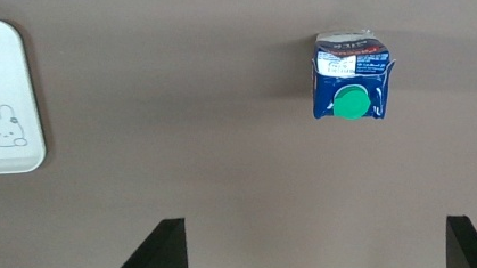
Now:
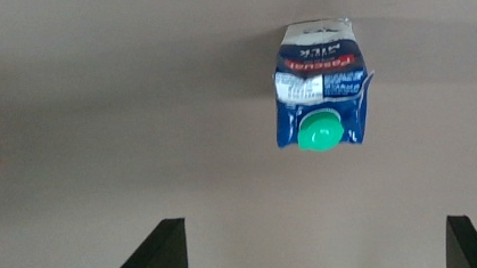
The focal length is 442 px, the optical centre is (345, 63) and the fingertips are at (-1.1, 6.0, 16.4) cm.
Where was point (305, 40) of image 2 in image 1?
[336, 39]
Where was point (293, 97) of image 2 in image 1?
[331, 71]
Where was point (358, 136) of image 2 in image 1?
[380, 112]
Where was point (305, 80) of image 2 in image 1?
[342, 58]
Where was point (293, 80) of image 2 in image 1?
[332, 57]
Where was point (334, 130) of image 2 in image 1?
[362, 102]
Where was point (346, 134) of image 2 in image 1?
[371, 108]
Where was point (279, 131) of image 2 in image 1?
[316, 104]
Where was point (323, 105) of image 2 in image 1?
[355, 80]
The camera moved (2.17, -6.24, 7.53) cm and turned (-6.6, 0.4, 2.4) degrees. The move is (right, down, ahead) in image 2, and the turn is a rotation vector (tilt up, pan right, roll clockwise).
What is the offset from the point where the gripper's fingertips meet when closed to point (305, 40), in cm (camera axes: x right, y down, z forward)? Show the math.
Match in image 1: (336, 39)
Lens distortion: small
With the camera's turn undone = (336, 39) rotated by (6.6, -0.4, -2.4) degrees = (331, -12)
Parallax in y = -12 − 40 = -52 px
Pixels from centre = -12 − 63 = -75 px
Depth = (focal length × move down − pixels from centre × move ahead) / parallax = (442 × (-6.24) − (-75) × 7.53) / (-52) = (-2758.08 − (-564.75)) / (-52) = -2193.33 / (-52) = 42.2 cm
Right of the camera = (x − centre x) × depth / focal length = (305 − 345) × 42.2 / 442 = -3.8 cm
Down from the camera = (y − centre y) × depth / focal length = (40 − 63) × 42.2 / 442 = -2.2 cm
Offset = (right, down, depth) − fingertips = (-3.8, -2.2, 42.2) − (-1.1, 6.0, 16.4) = (-2.7, -8.2, 25.8) cm
Is that point where the fingertips would close? no
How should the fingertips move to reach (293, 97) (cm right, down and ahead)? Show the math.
Match in image 1: (331, 71)
Lens distortion: small
With the camera's turn undone = (331, 71) rotated by (6.6, -0.4, -2.4) degrees = (327, 21)
Parallax in y = 21 − 97 = -76 px
Pixels from centre = 21 − 63 = -42 px
Depth = (focal length × move down − pixels from centre × move ahead) / parallax = (442 × (-6.24) − (-42) × 7.53) / (-76) = (-2758.08 − (-316.26)) / (-76) = -2441.82 / (-76) = 32.1 cm
Right of the camera = (x − centre x) × depth / focal length = (293 − 345) × 32.1 / 442 = -3.8 cm
Down from the camera = (y − centre y) × depth / focal length = (97 − 63) × 32.1 / 442 = 2.5 cm
Offset = (right, down, depth) − fingertips = (-3.8, 2.5, 32.1) − (-1.1, 6.0, 16.4) = (-2.7, -3.5, 15.7) cm
Is that point where the fingertips would close? no
